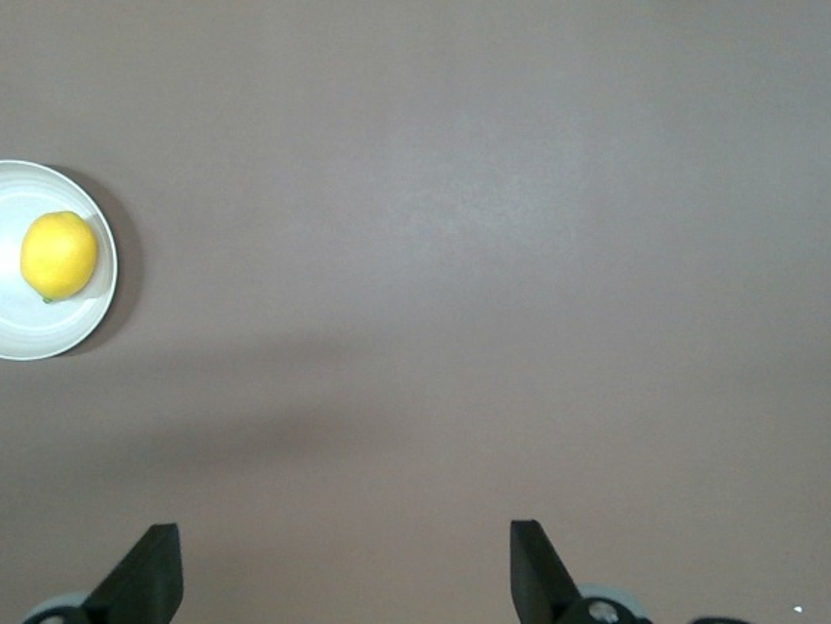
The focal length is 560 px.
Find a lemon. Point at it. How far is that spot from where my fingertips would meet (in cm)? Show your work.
Where the fingertips would meet: pixel (347, 529), depth ≈ 16.4 cm
Lemon: pixel (60, 243), depth ≈ 51.4 cm
Ahead = object depth - fingertip depth = 51.4 - 16.4 = 35.0 cm
Right of the fingertips ≈ -28.9 cm
Down from the fingertips ≈ -13.5 cm
Straight-line distance = √(ahead² + right² + down²) = √(35.0² + (-28.9)² + (-13.5)²) = 47.4 cm
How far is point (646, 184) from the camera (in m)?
0.58
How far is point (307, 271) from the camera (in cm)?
58.3
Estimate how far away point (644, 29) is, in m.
0.57
